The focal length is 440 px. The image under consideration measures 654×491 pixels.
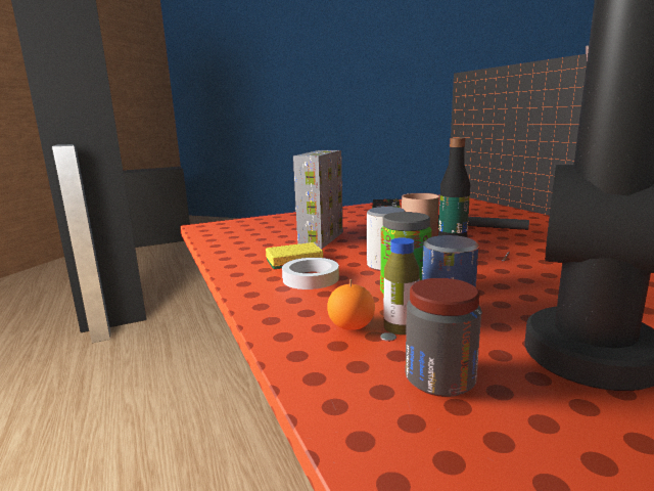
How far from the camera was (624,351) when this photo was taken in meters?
0.467

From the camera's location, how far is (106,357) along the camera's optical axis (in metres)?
2.009

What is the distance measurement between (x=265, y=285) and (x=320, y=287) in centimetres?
9.9

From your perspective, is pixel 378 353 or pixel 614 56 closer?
pixel 614 56

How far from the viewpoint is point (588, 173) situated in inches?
17.60

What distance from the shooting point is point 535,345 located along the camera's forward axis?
0.509m

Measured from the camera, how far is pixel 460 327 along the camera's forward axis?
431mm

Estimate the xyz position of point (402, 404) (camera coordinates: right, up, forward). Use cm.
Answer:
(7.6, -16.1, 44.9)

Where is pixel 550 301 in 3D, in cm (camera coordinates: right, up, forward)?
(34.2, -8.5, 67.8)

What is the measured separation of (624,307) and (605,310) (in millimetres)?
18

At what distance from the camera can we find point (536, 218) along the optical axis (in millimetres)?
1192

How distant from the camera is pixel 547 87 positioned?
117.0cm

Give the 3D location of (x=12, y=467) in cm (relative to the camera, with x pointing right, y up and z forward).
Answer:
(-97.9, -69.2, 137.9)

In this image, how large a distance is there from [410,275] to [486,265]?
34.0 cm

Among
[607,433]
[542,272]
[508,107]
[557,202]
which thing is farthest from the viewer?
[508,107]

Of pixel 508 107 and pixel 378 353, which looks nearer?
pixel 378 353

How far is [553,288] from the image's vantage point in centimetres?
72.4

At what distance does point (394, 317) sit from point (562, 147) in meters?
0.849

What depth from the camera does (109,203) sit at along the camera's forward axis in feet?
7.066

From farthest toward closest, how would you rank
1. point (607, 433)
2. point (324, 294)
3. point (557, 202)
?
point (324, 294), point (557, 202), point (607, 433)

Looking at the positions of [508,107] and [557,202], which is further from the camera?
[508,107]

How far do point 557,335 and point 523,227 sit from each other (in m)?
0.621

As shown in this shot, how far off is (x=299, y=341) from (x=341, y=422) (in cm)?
17.1
